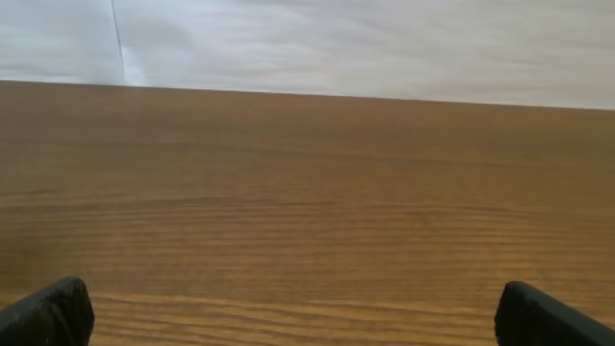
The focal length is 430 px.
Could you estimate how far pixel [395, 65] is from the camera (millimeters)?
Around 626 millimeters.

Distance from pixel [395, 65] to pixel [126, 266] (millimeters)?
Around 463 millimeters.

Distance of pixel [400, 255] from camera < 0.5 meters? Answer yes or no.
Yes.

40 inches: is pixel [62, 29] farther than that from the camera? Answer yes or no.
No.

